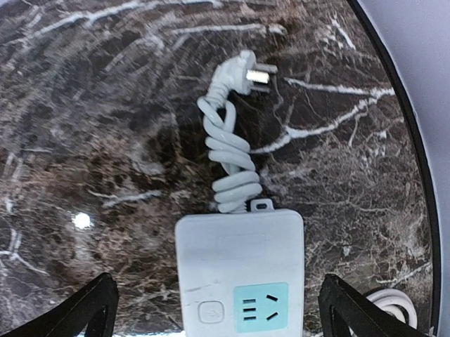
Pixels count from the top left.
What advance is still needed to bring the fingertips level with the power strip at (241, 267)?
35mm.
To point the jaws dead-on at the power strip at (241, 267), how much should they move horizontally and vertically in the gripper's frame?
Right: 13mm; down: 24mm.
